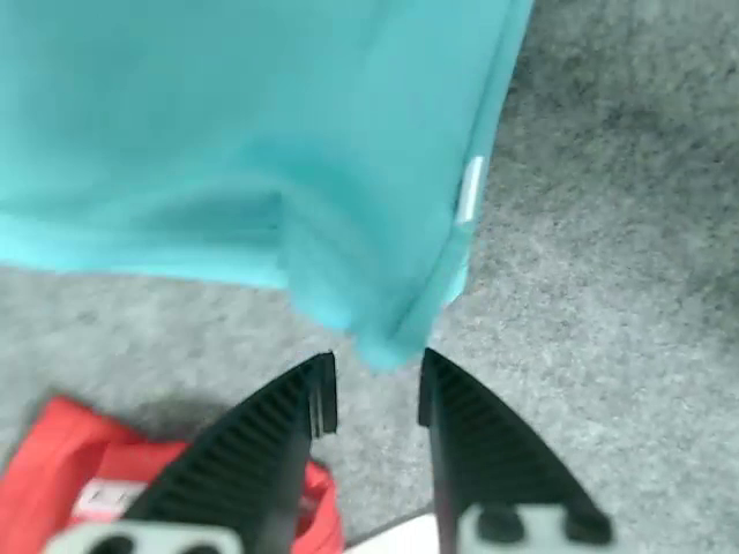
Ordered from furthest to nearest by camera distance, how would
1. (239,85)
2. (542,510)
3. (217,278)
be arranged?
(217,278), (239,85), (542,510)

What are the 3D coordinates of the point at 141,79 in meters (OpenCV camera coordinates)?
(-0.065, -0.058, 0.152)

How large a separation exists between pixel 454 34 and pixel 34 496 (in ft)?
0.75

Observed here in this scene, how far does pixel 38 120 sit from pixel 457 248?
0.13 metres

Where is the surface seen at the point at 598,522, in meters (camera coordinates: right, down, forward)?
(0.033, 0.035, 0.075)

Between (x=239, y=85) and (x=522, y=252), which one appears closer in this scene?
(x=239, y=85)

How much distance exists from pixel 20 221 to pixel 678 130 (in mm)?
209

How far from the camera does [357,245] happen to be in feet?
0.56

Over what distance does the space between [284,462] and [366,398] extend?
0.11 meters

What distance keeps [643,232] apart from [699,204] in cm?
1.9

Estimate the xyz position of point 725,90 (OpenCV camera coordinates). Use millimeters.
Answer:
(109, -57, 159)

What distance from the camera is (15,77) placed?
151 millimetres

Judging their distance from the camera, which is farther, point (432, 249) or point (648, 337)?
point (648, 337)

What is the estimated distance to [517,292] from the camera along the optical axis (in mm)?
185

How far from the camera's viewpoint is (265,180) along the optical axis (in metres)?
0.16

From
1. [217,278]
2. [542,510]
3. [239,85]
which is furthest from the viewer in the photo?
[217,278]

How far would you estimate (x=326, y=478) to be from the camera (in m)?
0.21

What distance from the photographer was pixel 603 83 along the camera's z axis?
0.16 m

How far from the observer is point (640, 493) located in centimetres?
22.2

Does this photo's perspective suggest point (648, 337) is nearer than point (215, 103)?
No

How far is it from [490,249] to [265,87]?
0.292ft

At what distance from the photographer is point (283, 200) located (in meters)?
0.17

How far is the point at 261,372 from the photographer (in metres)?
0.19
